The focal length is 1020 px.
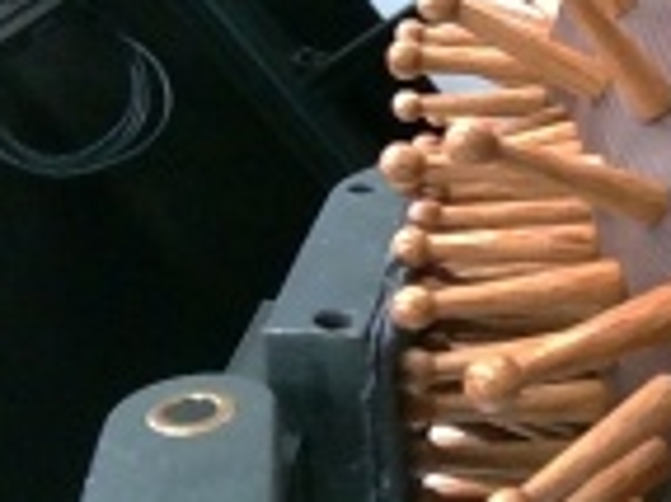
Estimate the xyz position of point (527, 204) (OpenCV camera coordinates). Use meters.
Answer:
(0.017, -0.004, 0.089)

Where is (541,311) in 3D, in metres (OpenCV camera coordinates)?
(0.017, 0.005, 0.083)

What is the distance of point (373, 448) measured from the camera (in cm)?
8.0

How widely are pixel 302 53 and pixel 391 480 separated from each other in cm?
144.7

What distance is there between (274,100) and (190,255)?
25.0cm

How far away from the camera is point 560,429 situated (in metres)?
0.082

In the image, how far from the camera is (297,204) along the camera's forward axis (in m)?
1.569

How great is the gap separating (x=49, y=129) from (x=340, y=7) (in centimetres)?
43.1

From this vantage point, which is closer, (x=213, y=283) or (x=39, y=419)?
(x=39, y=419)

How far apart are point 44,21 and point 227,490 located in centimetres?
143.3

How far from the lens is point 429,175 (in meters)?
0.089

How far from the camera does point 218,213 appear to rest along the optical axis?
153.0 centimetres

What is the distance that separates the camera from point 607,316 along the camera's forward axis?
0.251ft

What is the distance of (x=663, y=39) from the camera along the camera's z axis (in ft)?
0.264

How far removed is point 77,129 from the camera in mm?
1465

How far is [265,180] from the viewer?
1.552 m

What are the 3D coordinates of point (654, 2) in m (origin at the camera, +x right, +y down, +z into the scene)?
(0.027, -0.021, 0.082)

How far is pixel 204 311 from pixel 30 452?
0.285m
